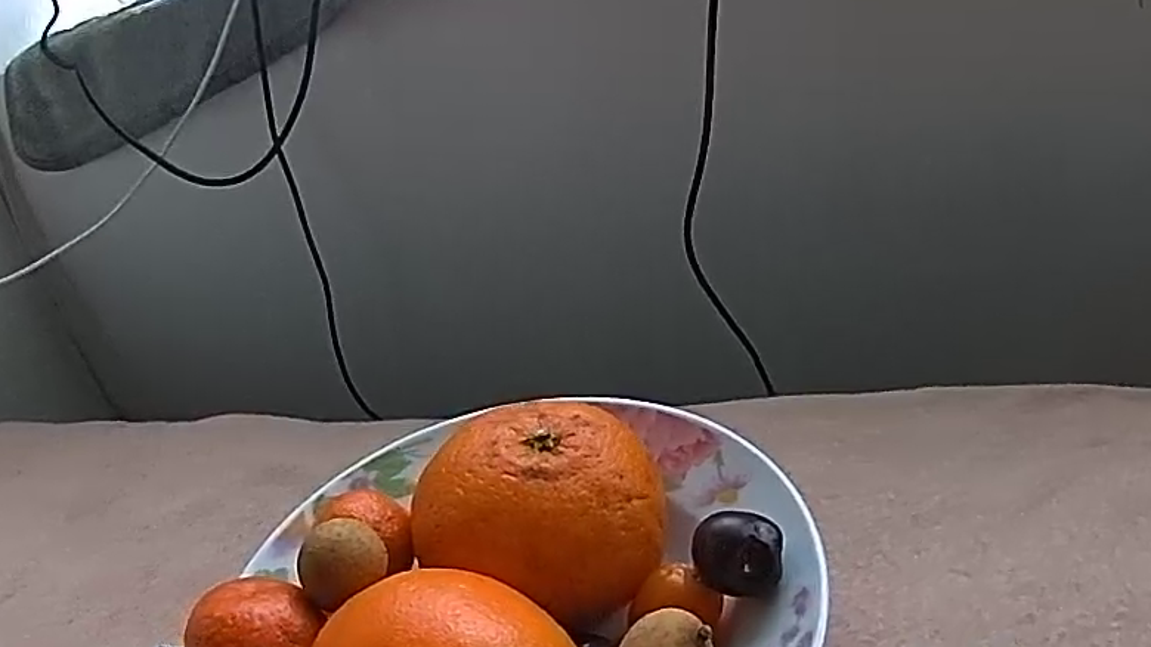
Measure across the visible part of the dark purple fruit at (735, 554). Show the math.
Real size: about 2.4 cm
Edges: (692, 554), (782, 554)
Size in the image = 782 - 692 = 90 px
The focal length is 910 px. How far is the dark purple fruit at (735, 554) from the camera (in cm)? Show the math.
Distance from the camera = focal length * real size / size in the image = 910 * 2.4 / 90 = 24.3 cm
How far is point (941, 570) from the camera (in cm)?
25.5
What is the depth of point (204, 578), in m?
0.337
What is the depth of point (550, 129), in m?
0.441
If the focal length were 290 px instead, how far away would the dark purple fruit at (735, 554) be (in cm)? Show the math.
Distance from the camera = focal length * real size / size in the image = 290 * 2.4 / 90 = 7.7 cm
